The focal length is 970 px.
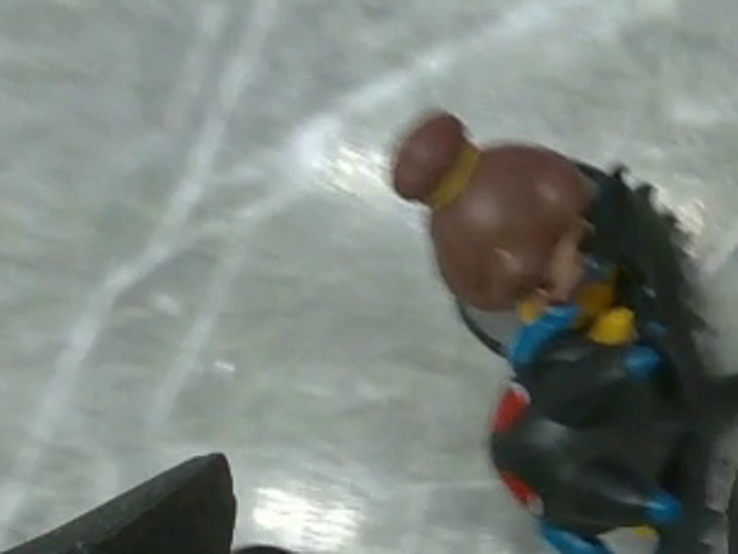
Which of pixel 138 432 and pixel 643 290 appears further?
pixel 138 432

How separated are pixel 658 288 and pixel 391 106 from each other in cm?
8.7

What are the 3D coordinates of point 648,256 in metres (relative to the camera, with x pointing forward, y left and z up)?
(0.179, -0.053, 0.004)

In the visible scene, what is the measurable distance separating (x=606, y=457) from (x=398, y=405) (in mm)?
82

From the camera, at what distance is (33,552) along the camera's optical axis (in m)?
0.109

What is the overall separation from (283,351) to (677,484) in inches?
4.26

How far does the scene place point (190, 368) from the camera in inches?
10.00

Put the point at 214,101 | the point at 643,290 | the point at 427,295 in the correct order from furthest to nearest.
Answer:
the point at 214,101
the point at 427,295
the point at 643,290

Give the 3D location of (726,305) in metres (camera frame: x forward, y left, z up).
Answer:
(0.201, -0.077, -0.006)

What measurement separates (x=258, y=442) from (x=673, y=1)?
14.3 centimetres

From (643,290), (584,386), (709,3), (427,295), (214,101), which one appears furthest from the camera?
(214,101)

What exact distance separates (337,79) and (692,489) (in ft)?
0.427

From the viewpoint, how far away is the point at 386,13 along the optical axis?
9.38 inches

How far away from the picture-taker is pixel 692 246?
0.674 feet

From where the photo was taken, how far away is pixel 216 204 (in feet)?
0.832

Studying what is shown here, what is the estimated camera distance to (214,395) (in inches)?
9.87

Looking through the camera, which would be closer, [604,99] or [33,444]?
[604,99]

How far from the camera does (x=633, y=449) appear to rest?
155 mm

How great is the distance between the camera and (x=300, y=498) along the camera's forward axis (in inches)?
9.42

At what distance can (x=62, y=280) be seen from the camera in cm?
27.1

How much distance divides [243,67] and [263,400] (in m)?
0.083

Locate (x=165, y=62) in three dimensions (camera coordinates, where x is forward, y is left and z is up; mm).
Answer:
(262, 51, 54)

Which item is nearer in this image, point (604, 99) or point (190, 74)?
point (604, 99)
